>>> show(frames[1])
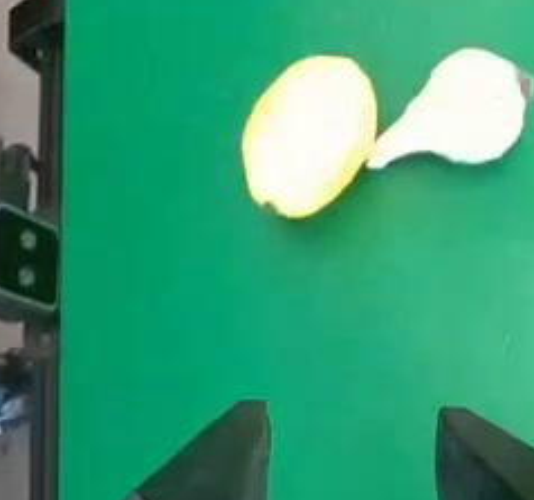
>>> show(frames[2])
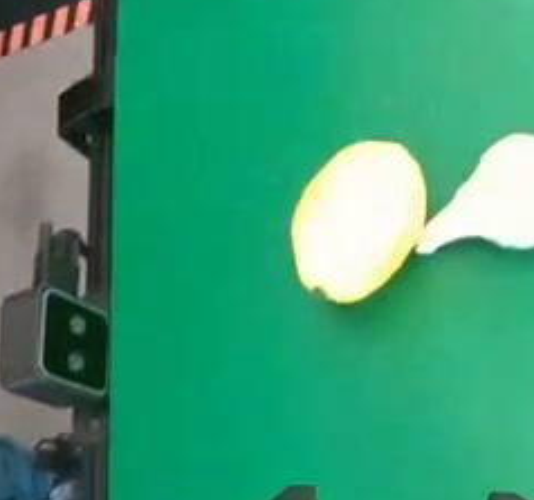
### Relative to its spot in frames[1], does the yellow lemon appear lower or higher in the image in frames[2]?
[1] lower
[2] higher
[1] lower

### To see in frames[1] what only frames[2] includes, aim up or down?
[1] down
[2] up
[2] up

